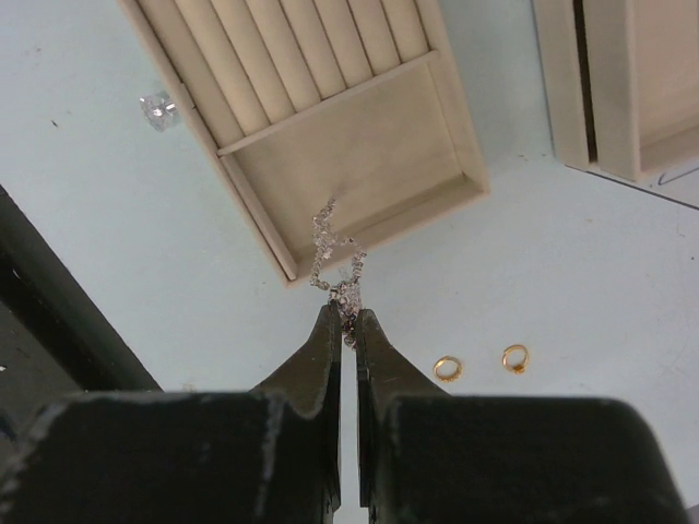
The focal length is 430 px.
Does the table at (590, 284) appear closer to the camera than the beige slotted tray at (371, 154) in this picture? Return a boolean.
False

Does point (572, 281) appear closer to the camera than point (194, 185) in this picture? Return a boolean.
False

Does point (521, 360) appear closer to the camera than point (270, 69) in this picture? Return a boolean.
False

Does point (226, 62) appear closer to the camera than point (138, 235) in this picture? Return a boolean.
True

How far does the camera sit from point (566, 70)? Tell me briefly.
Roughly 22.6 centimeters.

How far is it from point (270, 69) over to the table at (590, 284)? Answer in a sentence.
It's about 27.2 centimeters.

